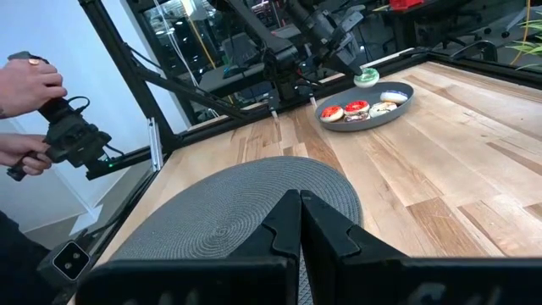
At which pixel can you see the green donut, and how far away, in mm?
(366, 78), 571 mm

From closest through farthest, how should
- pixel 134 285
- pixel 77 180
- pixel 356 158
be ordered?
1. pixel 134 285
2. pixel 356 158
3. pixel 77 180

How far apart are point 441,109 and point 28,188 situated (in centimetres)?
337.4

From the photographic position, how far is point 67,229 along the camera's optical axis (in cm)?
256.0

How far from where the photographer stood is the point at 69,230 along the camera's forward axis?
2.534 meters

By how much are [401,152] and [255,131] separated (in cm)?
36.6

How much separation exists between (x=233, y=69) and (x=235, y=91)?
0.524 ft

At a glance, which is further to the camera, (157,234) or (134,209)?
(134,209)

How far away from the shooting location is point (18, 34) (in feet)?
7.632

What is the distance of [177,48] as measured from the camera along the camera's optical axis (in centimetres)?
357.3

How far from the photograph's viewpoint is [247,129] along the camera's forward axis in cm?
71.4

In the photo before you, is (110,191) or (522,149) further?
(110,191)

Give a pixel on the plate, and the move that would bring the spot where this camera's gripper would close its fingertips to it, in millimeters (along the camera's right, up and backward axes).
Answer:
(398, 106), offset (218, 108, -401)

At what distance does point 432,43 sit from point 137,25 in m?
3.558

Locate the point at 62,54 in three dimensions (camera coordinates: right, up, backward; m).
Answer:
(-2.031, 0.950, -2.594)

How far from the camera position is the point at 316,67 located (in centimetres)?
60.7

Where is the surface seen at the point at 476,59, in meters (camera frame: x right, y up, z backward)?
(0.413, 0.194, -0.560)

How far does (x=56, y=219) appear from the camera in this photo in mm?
2738

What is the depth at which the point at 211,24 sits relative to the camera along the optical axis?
11.424 ft
